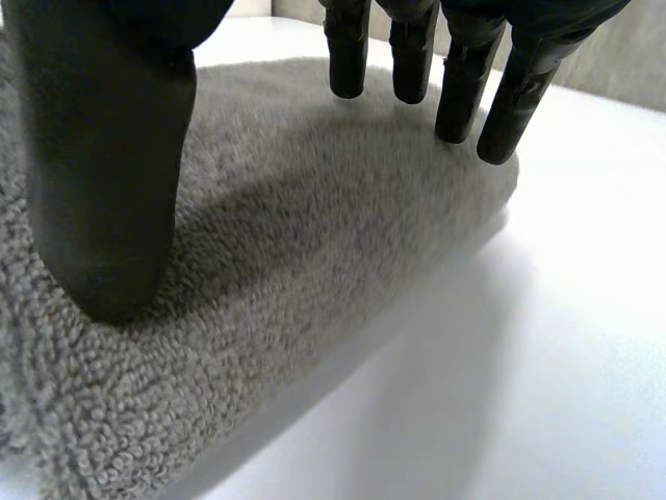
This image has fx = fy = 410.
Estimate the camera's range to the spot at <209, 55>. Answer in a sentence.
Its depth is about 20.2 inches.

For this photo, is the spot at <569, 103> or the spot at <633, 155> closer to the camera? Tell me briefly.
Closer: the spot at <633, 155>

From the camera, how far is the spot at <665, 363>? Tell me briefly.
Maybe 5.9 inches.

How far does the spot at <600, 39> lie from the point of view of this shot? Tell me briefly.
Approximately 19.7 inches.

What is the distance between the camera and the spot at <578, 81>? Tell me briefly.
Somewhere near 20.9 inches.

